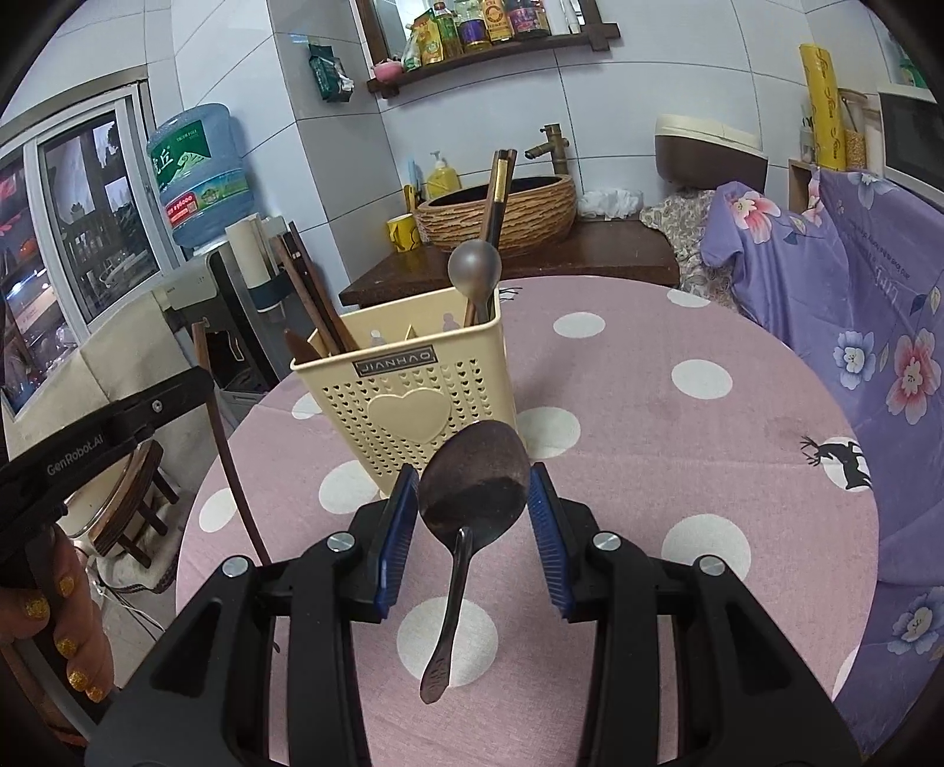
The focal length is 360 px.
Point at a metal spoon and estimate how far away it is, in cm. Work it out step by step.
Position in the image: (473, 262)
Opposite edges: (474, 239), (474, 311)
Size in pixels = 311 - 239 = 72 px
Actual size: about 4.9 cm
Depth = focal length * actual size / size in pixels = 360 * 4.9 / 72 = 24.5 cm
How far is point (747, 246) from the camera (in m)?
0.460
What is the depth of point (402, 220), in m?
0.992
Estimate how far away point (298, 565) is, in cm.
6.5
